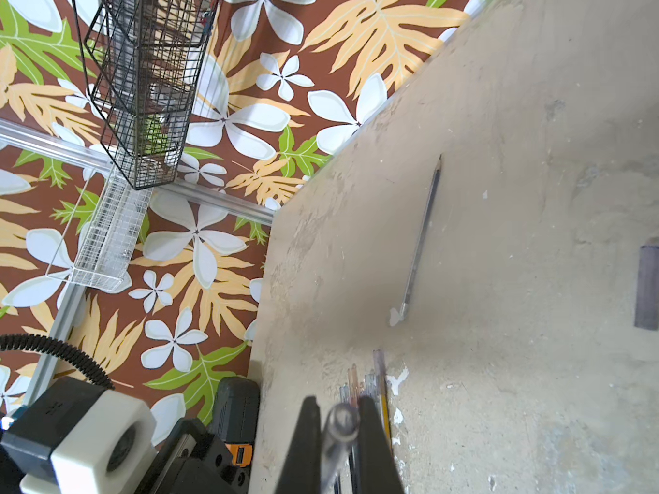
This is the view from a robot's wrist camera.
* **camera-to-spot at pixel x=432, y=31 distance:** 18 inches
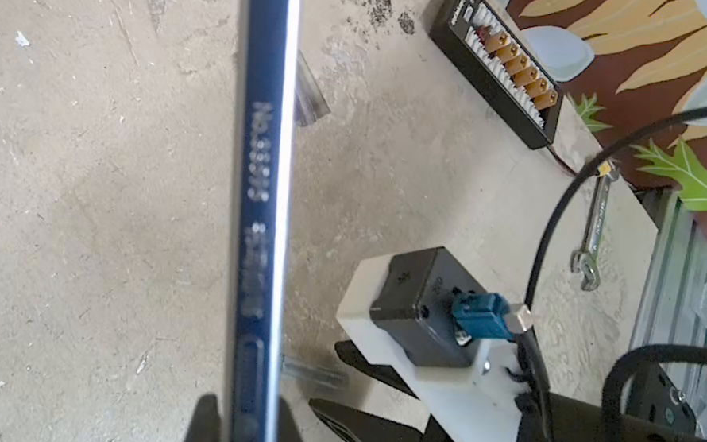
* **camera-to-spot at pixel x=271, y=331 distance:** 3 inches
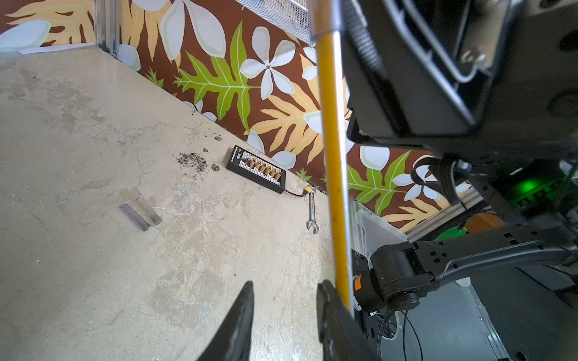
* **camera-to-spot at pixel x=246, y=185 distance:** 18 inches
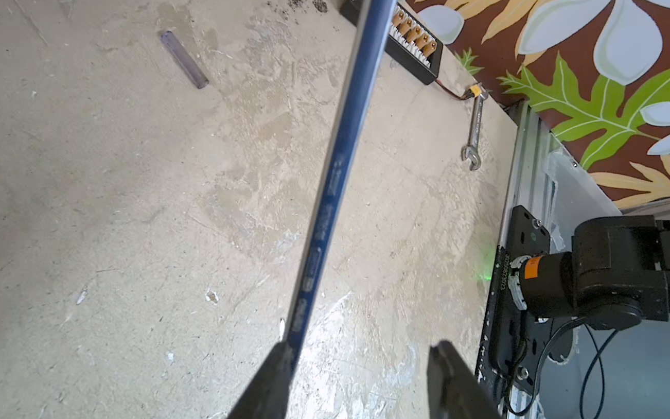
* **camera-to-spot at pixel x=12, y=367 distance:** 8 inches
